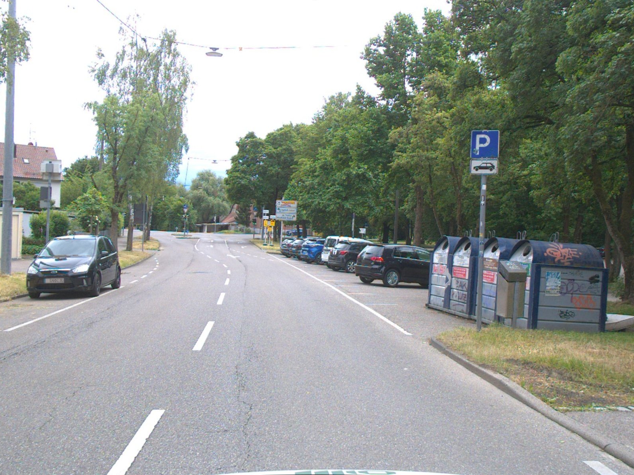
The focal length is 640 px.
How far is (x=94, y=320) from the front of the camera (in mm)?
12288

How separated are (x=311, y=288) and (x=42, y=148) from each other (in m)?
66.1

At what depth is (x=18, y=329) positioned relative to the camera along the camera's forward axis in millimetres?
10992

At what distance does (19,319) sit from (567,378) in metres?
10.2

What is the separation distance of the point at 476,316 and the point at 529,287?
1.92 m

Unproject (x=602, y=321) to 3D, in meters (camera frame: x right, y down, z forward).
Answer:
(5.95, 1.67, 13.38)

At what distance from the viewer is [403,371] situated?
24.7 ft

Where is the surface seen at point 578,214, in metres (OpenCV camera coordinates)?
(13.17, -1.10, 32.36)

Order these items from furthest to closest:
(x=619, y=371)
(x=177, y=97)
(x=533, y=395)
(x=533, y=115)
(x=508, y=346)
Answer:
(x=177, y=97)
(x=533, y=115)
(x=508, y=346)
(x=619, y=371)
(x=533, y=395)

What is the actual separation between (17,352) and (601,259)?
32.0 ft

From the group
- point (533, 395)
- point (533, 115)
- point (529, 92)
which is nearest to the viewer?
point (533, 395)

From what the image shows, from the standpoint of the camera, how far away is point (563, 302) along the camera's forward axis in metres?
11.4

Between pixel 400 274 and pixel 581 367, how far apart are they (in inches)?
600

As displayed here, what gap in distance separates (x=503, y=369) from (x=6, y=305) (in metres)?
12.7

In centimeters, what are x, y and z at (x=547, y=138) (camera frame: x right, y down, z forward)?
(1100, -453, 3066)

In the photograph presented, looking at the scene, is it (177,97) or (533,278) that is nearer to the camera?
(533,278)

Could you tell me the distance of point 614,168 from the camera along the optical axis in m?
19.2

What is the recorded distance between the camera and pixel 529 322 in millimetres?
11442

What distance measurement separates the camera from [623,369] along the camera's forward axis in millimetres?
6983

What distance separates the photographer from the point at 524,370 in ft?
23.5

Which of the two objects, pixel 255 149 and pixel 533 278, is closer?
pixel 533 278

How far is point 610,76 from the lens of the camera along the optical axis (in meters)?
8.47
